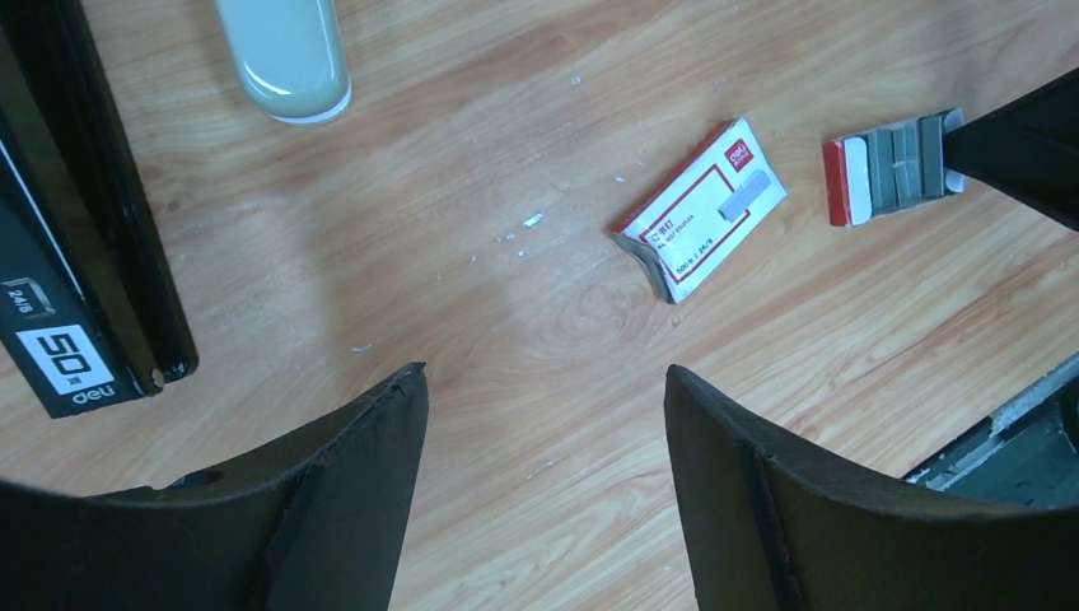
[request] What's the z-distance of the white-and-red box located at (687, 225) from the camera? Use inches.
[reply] I'd say 8.5 inches.
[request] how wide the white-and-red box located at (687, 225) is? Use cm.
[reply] About 4.1 centimeters.
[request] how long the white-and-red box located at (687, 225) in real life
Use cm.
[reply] Best guess, 6.5 centimeters.
